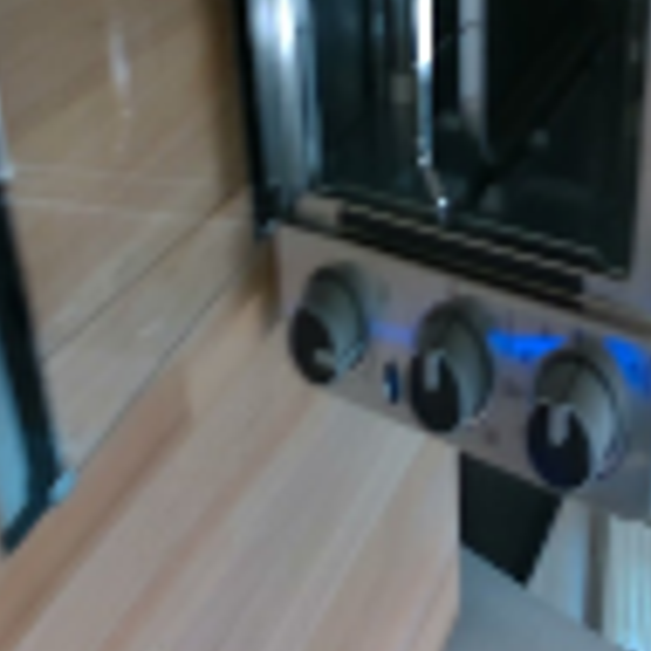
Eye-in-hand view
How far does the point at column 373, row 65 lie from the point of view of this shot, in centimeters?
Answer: 47.5 cm.
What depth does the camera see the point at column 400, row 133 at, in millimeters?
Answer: 457 mm.
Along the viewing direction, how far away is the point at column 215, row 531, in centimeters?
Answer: 45.6 cm.
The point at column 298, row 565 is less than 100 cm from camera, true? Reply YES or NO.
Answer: YES.
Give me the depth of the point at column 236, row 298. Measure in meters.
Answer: 0.445 m.
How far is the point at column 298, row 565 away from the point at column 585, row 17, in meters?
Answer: 0.310 m.
